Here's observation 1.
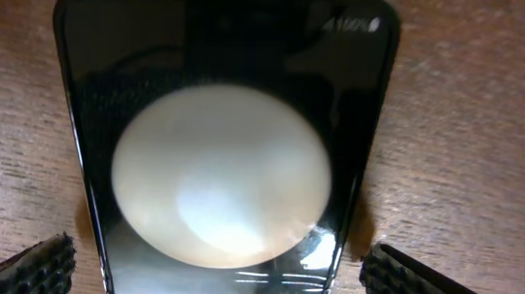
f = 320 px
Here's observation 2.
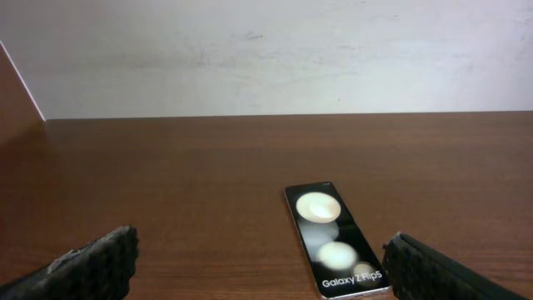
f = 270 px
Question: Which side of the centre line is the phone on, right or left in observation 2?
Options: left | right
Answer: right

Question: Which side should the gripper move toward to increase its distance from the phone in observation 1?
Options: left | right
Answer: right

